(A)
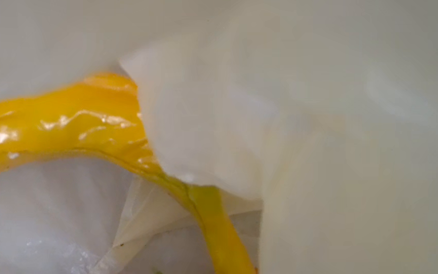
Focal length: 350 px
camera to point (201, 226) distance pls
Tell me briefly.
12.4 cm from the camera.

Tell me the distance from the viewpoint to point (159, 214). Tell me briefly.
Approximately 12.7 cm.

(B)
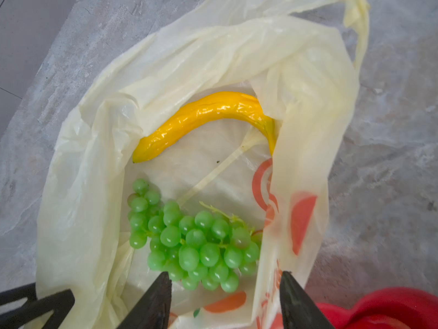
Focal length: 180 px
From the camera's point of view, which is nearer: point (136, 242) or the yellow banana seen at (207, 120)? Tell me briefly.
Point (136, 242) is nearer.

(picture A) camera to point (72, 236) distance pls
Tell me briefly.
12.5 cm, roughly.

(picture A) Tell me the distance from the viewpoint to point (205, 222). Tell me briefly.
I'd say 12.3 cm.

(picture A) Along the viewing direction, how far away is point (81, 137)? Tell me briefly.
Close to 11.1 cm.

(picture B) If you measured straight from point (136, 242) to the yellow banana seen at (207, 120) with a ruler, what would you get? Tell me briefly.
It's about 15.7 cm.

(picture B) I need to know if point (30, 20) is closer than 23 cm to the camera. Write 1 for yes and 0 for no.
0

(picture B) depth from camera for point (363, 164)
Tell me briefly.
Point (363, 164) sits about 20.2 cm away.

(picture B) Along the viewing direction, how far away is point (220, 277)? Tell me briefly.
The camera is 17.2 cm from point (220, 277).

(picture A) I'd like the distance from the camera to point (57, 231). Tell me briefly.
Depth: 12.5 cm.

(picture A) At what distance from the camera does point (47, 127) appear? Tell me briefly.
Somewhere near 10.8 cm.

